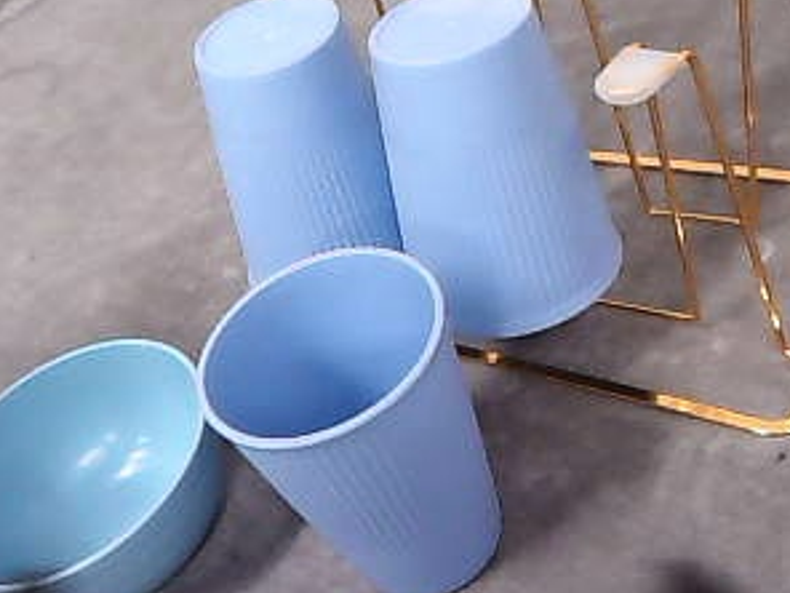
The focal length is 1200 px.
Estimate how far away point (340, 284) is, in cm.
40.7
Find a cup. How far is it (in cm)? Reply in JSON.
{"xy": [329, 375], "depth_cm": 42.6}
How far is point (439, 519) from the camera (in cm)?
39.3
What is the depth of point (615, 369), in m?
0.465
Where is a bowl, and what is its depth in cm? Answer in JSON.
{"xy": [81, 487], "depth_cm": 50.9}
